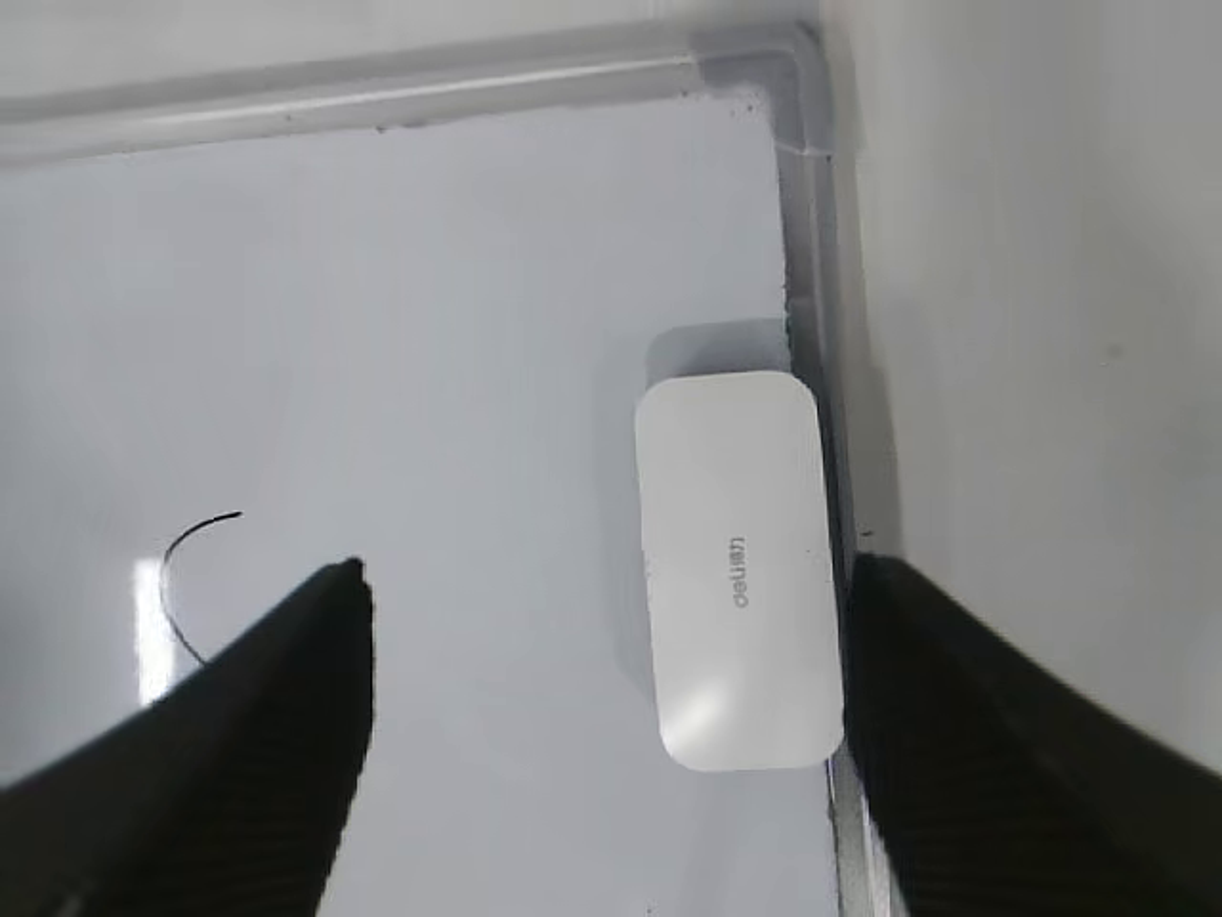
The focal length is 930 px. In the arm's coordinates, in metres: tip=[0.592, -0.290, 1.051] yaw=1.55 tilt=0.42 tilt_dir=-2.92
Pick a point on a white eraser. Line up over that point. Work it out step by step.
White eraser: at (736, 543)
Where the gripper would land: (655, 484)
Gap right in the picture ~ 0.026 m
Gap up in the picture ~ -0.018 m
Picture right, in the arm's axes = (cos(yaw), sin(yaw)) = (cos(1.55), sin(1.55)) = (0.021, 1.000)
Picture up, in the arm's axes = (-sin(yaw), cos(yaw)) = (-1.000, 0.021)
Move = gap right * picture right + gap up * picture up = 0.026 * (0.021, 1.000) + (-0.018) * (-1.000, 0.021) = (0.019, 0.026) m
Goal = tip + move = (0.592, -0.290) + (0.019, 0.026) = (0.611, -0.264) m
Length of the move = sqrt(0.019**2 + 0.026**2) = 0.032 m
Lined up already (within 0.02 m)? 0.032 >= 0.02, so no
